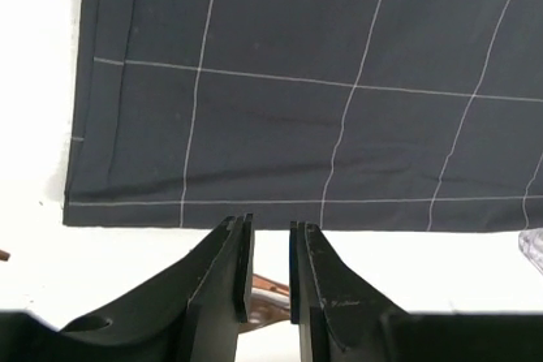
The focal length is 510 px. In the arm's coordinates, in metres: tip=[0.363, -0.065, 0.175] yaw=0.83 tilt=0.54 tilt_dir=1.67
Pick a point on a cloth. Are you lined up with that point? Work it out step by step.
Cloth: at (336, 42)
Where the gripper would land: (173, 76)
Offset right in the image ≈ 0.097 m
Offset up in the image ≈ 0.011 m
Image right, in the arm's axes = (cos(yaw), sin(yaw)) = (cos(0.83), sin(0.83)) = (0.675, 0.738)
Image up, in the arm's axes = (-sin(yaw), cos(yaw)) = (-0.738, 0.675)
Move = offset right × image right + offset up × image up = 0.097 × (0.675, 0.738) + 0.011 × (-0.738, 0.675) = (0.057, 0.079) m
Target = tip + move = (0.363, -0.065) + (0.057, 0.079) = (0.420, 0.014) m
Length of the move = √(0.057² + 0.079²) = 0.097 m
Lined up (within 0.02 m)? 0.097 ≥ 0.02, so no
